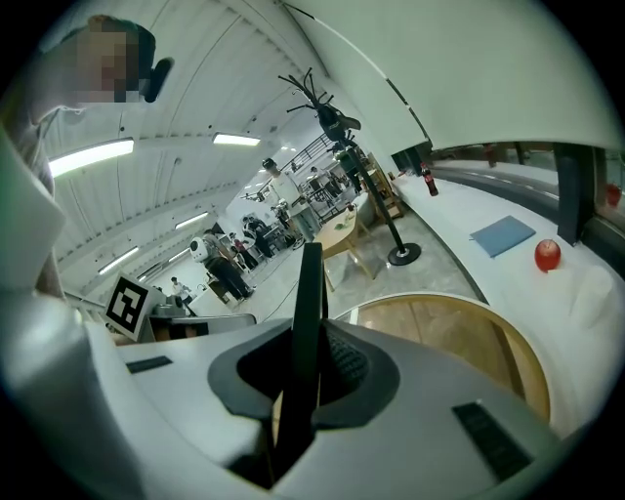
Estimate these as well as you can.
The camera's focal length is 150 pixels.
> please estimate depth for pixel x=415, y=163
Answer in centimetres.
Around 134.6 centimetres.
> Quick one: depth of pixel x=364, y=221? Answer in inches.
Around 82.1 inches.
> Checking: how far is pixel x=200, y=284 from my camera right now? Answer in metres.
Around 4.285 metres.
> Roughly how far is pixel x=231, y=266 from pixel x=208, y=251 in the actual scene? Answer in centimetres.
Around 60.0 centimetres.
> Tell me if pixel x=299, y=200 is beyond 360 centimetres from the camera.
Nope.
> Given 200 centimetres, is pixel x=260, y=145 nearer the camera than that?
Nope.
